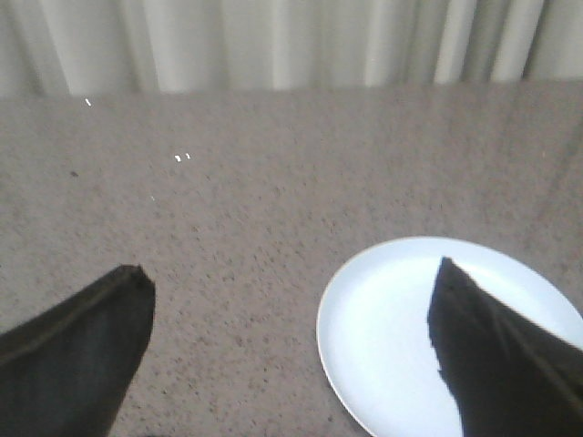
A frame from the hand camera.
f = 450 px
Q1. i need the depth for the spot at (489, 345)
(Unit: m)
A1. 0.084 metres

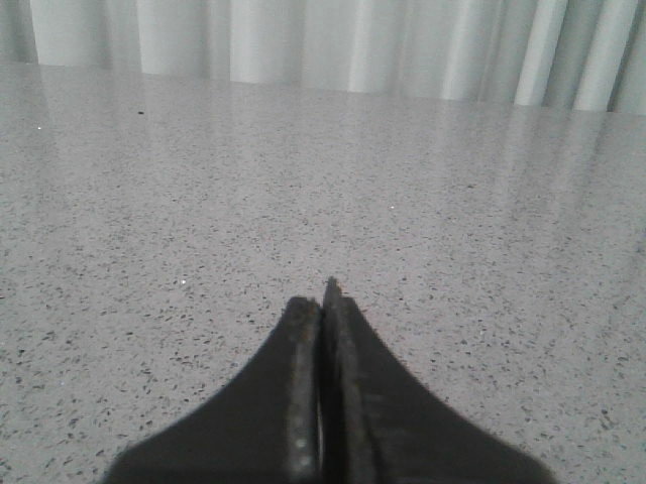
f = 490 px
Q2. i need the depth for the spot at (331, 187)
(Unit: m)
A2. 0.388 metres

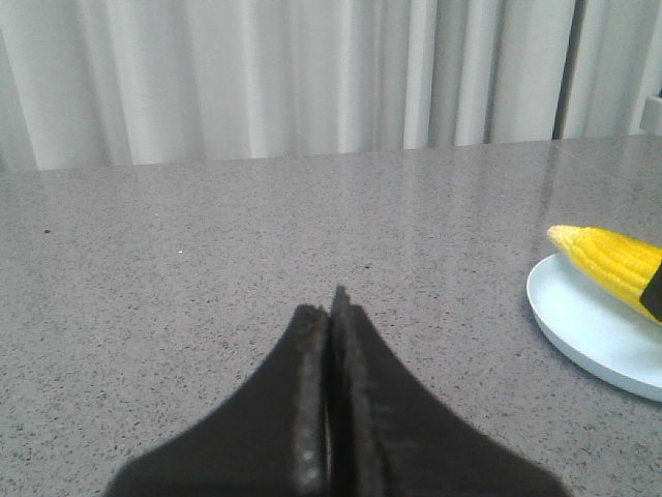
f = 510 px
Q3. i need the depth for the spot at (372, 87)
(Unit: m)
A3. 0.756 metres

